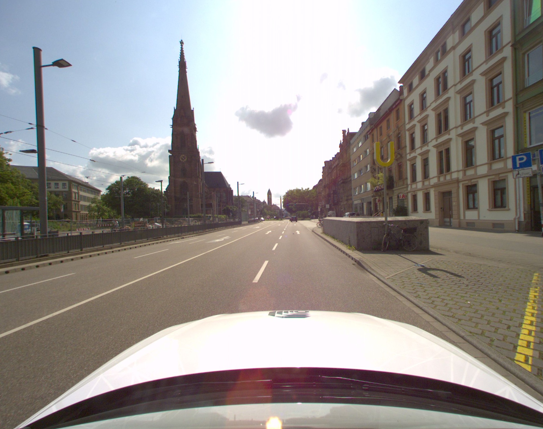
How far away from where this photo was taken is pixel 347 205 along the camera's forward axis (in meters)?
59.7

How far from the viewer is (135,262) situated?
977 cm

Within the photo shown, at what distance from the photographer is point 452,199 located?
68.7 feet

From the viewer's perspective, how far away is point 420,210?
26.1 metres

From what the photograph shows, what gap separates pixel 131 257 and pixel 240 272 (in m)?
7.13

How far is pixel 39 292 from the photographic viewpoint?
6.02 metres

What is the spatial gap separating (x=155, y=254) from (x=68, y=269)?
10.7ft

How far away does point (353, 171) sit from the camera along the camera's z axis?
5396 cm

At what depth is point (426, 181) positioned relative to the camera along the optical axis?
24854mm

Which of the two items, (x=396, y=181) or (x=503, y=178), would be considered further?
(x=396, y=181)

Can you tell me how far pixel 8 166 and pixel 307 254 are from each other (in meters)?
87.1

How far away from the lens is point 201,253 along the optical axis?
448 inches

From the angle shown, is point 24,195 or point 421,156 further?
point 24,195

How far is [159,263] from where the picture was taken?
930cm

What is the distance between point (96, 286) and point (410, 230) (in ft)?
35.1

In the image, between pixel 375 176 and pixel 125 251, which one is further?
pixel 375 176

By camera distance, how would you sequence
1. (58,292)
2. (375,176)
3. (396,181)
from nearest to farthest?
(58,292) < (396,181) < (375,176)

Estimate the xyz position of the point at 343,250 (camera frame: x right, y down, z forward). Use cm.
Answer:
(308, 152, 1036)

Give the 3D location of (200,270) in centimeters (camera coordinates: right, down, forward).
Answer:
(-206, 163, 748)

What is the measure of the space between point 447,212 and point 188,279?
77.8 ft

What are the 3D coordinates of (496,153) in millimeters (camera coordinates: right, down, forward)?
(15668, -4164, 16416)

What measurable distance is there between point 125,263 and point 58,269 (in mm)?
2190

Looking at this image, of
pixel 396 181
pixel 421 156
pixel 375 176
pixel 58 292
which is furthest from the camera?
pixel 375 176
